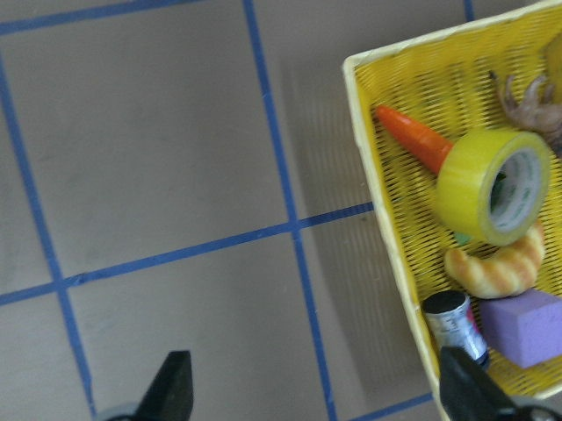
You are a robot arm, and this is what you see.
| more distant: the point at (x=270, y=337) or the point at (x=506, y=152) | point at (x=270, y=337) |
